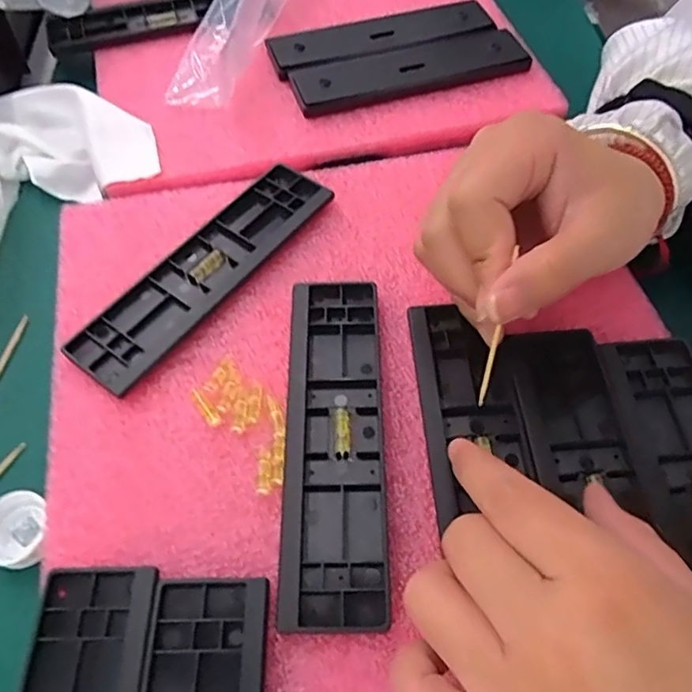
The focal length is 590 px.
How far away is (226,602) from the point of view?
0.722ft

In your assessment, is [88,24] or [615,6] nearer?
[88,24]

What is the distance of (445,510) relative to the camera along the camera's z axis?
24.2 centimetres

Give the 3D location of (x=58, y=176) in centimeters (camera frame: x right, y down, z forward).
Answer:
(-17.6, -10.4, 36.0)

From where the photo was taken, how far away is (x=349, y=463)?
0.252 metres

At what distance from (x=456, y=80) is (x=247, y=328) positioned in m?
0.228

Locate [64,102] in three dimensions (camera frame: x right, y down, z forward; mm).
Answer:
(-185, -160, 385)

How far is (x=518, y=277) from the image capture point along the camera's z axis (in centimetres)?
21.0

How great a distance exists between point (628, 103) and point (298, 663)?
0.298 metres

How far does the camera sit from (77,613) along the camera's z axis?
21.9cm

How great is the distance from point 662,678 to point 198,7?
0.479m

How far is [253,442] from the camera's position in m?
0.260

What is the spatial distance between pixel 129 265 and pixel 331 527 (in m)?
0.174

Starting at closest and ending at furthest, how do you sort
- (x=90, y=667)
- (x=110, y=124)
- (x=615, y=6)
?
(x=90, y=667)
(x=110, y=124)
(x=615, y=6)

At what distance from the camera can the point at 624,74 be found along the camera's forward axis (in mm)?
326

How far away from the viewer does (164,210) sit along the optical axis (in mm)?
332

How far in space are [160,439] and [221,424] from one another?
0.090 feet

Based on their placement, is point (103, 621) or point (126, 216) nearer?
point (103, 621)

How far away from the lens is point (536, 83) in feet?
1.285

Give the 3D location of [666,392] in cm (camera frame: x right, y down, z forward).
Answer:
(14.5, 2.1, 26.6)

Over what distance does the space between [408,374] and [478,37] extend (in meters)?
0.269

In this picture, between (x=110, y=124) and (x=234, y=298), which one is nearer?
(x=234, y=298)

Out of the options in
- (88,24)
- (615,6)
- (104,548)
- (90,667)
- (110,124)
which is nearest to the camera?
(90,667)
